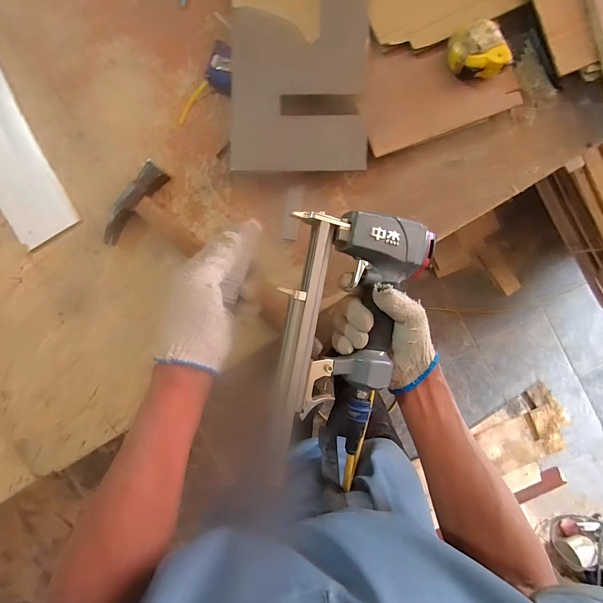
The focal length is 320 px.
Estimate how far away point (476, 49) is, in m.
0.428
